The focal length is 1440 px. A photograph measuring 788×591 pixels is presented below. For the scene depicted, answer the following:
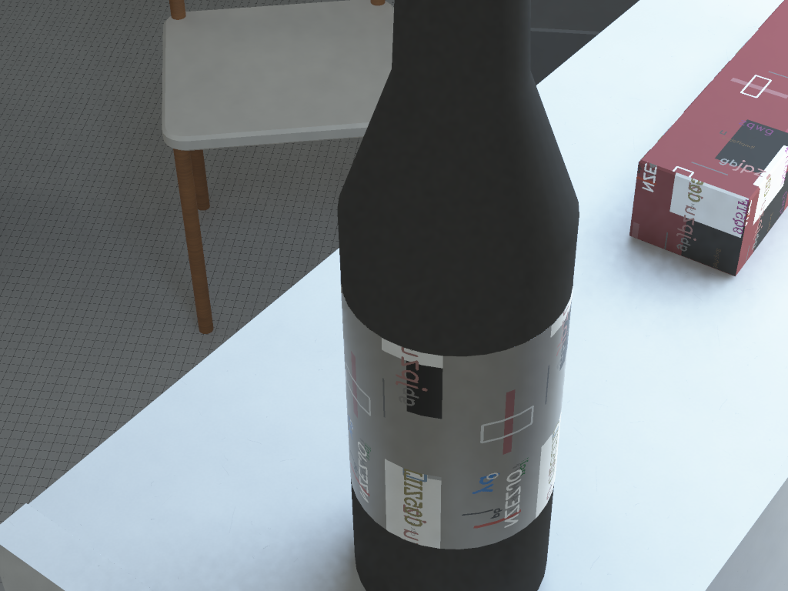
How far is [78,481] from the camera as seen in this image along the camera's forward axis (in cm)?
47.2

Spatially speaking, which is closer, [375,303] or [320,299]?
[375,303]

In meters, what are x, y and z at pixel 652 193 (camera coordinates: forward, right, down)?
(0.542, 0.098, -0.039)

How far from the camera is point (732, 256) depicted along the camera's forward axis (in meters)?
0.538

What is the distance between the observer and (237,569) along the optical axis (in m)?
0.445

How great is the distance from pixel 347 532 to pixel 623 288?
6.01 inches

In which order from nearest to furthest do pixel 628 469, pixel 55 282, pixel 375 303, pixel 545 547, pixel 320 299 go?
pixel 375 303 → pixel 545 547 → pixel 628 469 → pixel 320 299 → pixel 55 282

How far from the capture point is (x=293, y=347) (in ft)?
1.700

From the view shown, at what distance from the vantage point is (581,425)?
488 mm

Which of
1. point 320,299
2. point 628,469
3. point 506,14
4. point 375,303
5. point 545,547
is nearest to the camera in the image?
point 506,14

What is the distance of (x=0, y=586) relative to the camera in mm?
2304

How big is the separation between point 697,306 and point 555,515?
115 mm

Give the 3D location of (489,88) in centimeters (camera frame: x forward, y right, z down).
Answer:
(31.6, 2.1, -4.6)

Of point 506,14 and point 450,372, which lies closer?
point 506,14

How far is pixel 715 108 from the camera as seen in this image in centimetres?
56.1

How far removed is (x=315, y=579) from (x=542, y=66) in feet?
7.147

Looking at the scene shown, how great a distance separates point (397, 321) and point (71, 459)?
2.247 meters

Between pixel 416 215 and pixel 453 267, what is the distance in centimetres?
1.5

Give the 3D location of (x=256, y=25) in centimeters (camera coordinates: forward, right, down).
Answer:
(269.1, -25.8, -50.6)

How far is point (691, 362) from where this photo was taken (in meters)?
0.510

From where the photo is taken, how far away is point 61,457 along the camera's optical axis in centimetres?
250.8

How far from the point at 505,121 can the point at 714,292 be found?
0.238 metres
